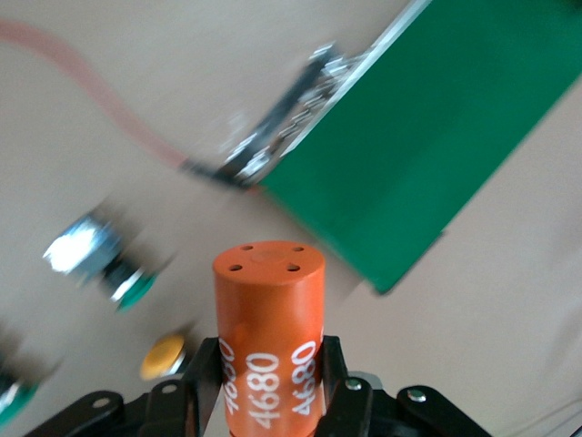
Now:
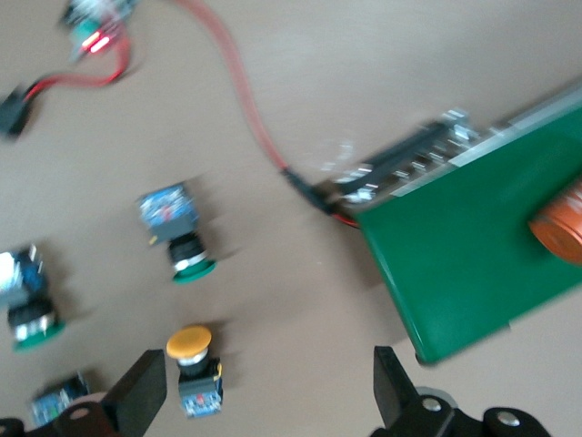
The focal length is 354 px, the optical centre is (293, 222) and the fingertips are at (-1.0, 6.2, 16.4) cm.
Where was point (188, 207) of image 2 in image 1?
[102, 235]
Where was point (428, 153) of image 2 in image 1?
[307, 99]
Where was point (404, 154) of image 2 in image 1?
[283, 109]
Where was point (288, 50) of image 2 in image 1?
[137, 45]
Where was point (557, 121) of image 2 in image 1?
[417, 19]
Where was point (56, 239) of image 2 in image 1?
out of view
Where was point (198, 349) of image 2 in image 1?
[174, 356]
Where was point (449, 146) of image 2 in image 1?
[325, 85]
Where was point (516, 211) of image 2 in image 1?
[404, 123]
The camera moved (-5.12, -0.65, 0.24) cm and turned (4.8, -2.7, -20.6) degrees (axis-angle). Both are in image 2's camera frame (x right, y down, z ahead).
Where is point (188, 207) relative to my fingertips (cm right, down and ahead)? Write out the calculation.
Match in image 1: (102, 235)
Lens distortion: small
Corrected for the turn = (102, 235) rotated by (-4.8, 2.7, 20.6) degrees = (125, 200)
Shift in x = 125 - 188 = -63 px
Pixels from centre = 125 - 293 = -168 px
Depth = (focal length * move right - pixels from centre * move ahead) / shift = (354 * (-5.12) - (-168) * 0.24) / (-63) = (-1812.48 - (-40.32)) / (-63) = -1772.16 / (-63) = 28.1 cm
Right of the camera = (x - centre x) * depth / focal length = (188 - 293) * 28.1 / 354 = -8.3 cm
Down from the camera = (y - centre y) * depth / focal length = (207 - 222) * 28.1 / 354 = -1.2 cm
Offset = (right, down, depth) - fingertips = (-8.3, -1.2, 28.1) - (-1.0, 6.2, 16.4) = (-7.3, -7.4, 11.7) cm
Would closing now pinch that exact spot? no
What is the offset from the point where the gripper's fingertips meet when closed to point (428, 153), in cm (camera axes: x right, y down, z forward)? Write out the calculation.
Match in image 1: (307, 99)
Lens distortion: small
Corrected for the turn = (307, 99) rotated by (-4.8, 2.7, 20.6) degrees = (359, 146)
Shift in x = 359 - 428 = -69 px
Pixels from centre = 359 - 293 = 66 px
Depth = (focal length * move right - pixels from centre * move ahead) / shift = (354 * (-5.12) - 66 * 0.24) / (-69) = (-1812.48 - 15.84) / (-69) = -1828.32 / (-69) = 26.5 cm
Right of the camera = (x - centre x) * depth / focal length = (428 - 293) * 26.5 / 354 = 10.1 cm
Down from the camera = (y - centre y) * depth / focal length = (153 - 222) * 26.5 / 354 = -5.2 cm
Offset = (right, down, depth) - fingertips = (10.1, -5.2, 26.5) - (-1.0, 6.2, 16.4) = (11.1, -11.4, 10.1) cm
Would closing now pinch that exact spot? no
